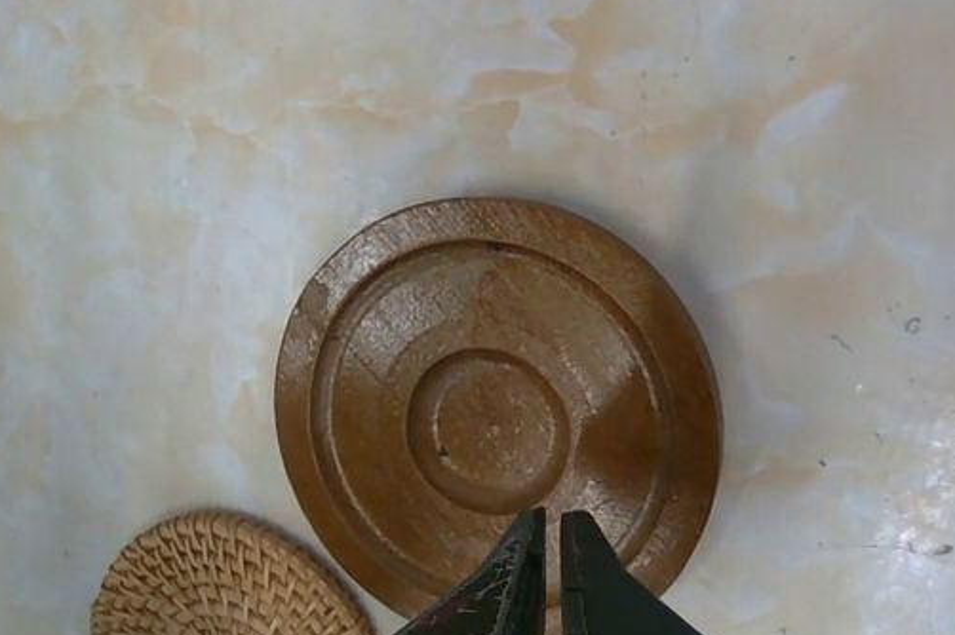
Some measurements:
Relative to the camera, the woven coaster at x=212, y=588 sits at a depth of 21.2 cm.
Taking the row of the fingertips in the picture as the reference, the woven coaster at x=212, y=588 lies below it.
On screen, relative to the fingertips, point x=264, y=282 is higher.
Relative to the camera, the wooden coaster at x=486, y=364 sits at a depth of 17.1 cm.
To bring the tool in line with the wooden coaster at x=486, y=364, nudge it left.
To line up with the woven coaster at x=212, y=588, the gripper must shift left.
